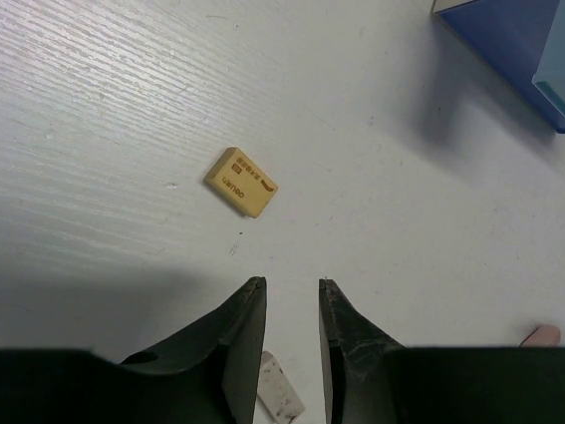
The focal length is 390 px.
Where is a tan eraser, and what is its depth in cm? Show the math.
Pixel: (236, 177)
Edge pixels: (218, 162), (268, 203)
Span in pixels = √((268 - 218)² + (203 - 162)²) = 65 px
True span ≈ 3.4 cm
Depth = focal length × true span / span in pixels = 390 × 3.4 / 65 = 20.4 cm
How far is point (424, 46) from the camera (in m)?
0.270
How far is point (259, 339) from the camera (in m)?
0.133
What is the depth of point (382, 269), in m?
0.294
